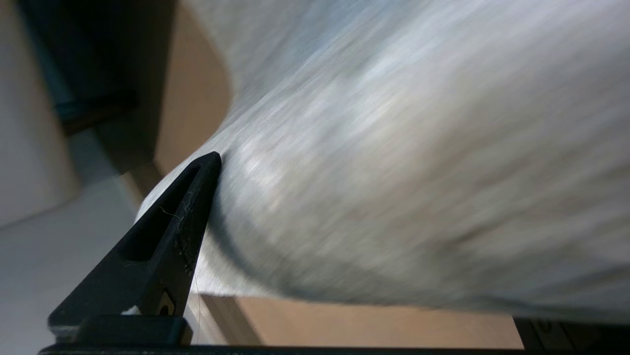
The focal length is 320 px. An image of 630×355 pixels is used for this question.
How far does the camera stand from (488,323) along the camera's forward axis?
208mm

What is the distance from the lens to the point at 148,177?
1.946ft
